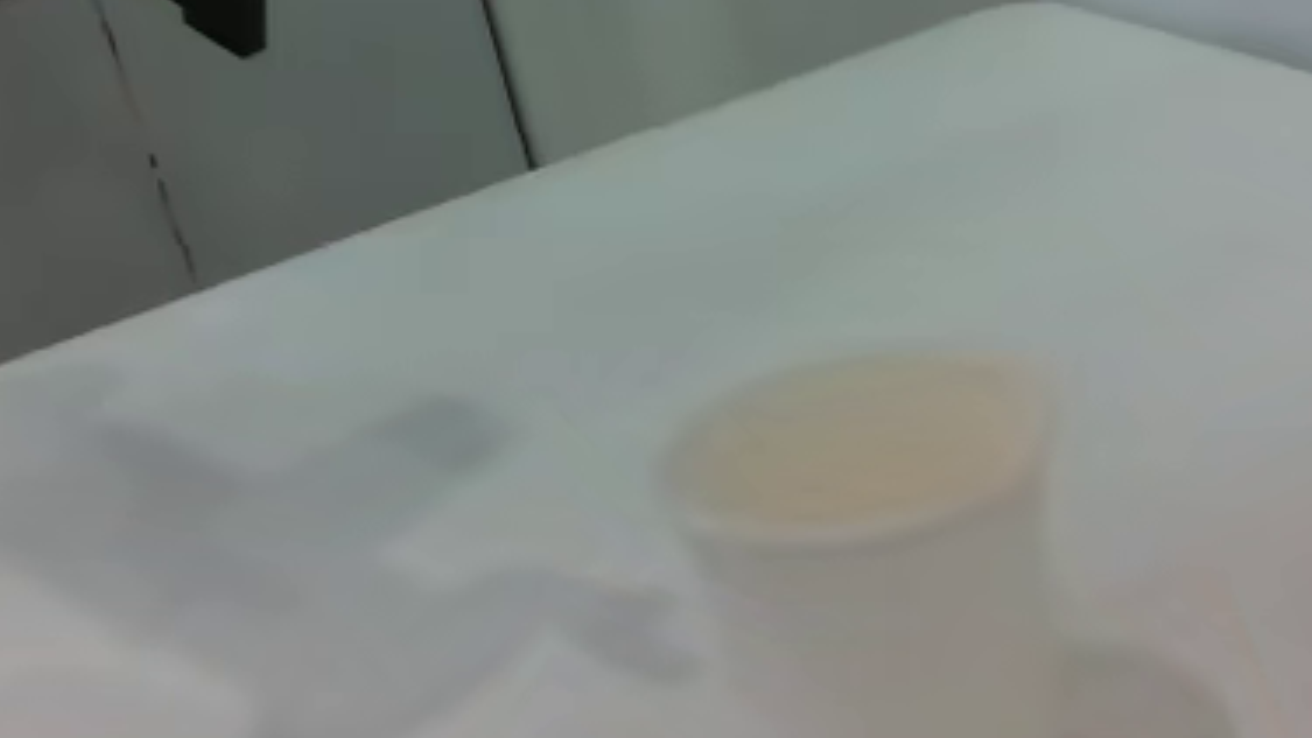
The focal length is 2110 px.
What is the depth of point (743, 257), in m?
0.72
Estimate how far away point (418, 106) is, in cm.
190.9
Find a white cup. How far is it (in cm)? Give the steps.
Pixel: (890, 477)
Edge pixels: (722, 628), (1051, 610)
Apparent span = √((1051 - 722)² + (628 - 610)²) = 329 px
Real span ≈ 6.3 cm
Distance from the camera = focal length × real span / apparent span = 2110 × 6.3 / 329 = 40.4 cm
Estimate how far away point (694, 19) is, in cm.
152.6
